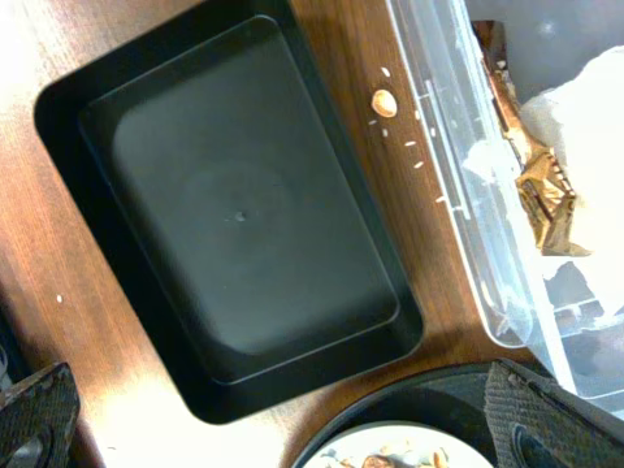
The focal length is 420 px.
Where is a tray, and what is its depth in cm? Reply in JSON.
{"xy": [193, 130], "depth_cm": 31.4}
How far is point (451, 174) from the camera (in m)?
0.310
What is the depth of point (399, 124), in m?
0.307
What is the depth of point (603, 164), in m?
0.275
